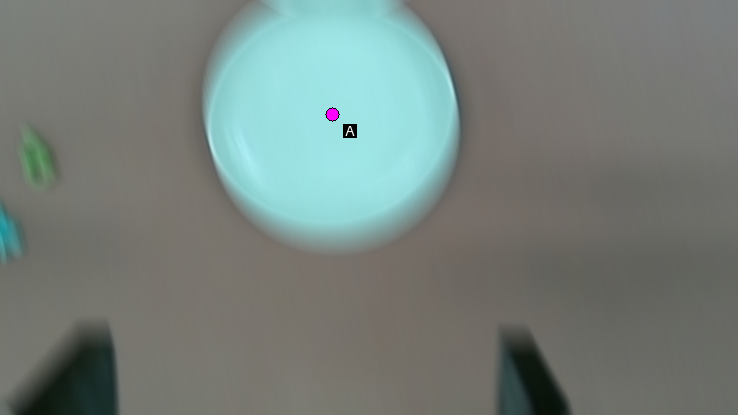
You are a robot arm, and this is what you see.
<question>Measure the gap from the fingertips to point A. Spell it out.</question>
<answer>thirty-eight centimetres</answer>
